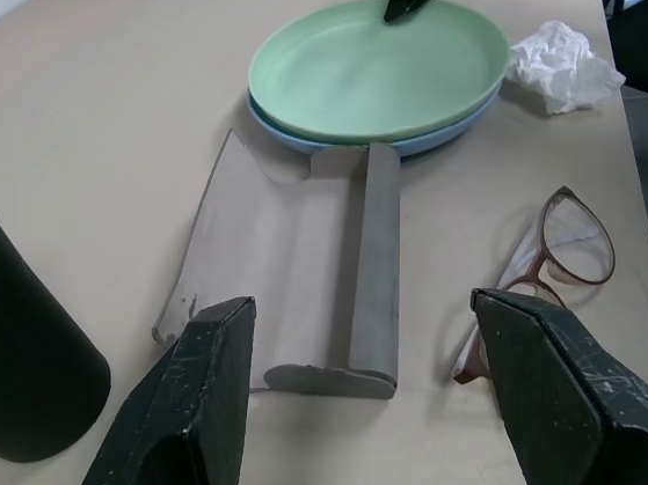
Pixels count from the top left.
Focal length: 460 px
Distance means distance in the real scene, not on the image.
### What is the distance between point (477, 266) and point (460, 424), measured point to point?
About 81 millimeters.

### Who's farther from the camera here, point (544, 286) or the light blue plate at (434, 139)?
It's the light blue plate at (434, 139).

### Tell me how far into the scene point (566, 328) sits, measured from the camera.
It's about 75 millimeters away.

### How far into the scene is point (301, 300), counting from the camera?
About 225 millimeters.

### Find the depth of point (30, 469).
Around 190 millimeters.

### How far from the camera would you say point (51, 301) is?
Roughly 181 millimeters from the viewpoint.

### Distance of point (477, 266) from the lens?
Somewhere near 228 millimeters.

